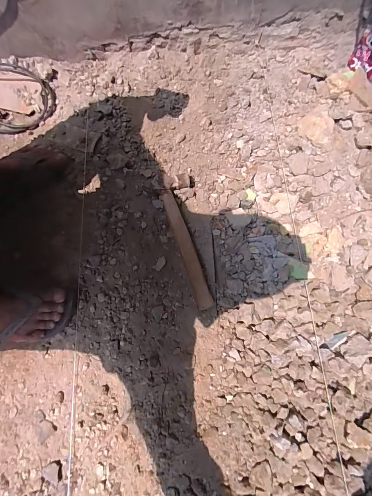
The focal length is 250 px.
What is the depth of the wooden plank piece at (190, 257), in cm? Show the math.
Opposite edges: (166, 189), (207, 310)
Real size ≈ 28.3 cm
Size in pixels = √((207 - 166)² + (310 - 189)²) = 128 px
Distance = focal length × real size / size in pixels = 250 × 28.3 / 128 = 55.3 cm
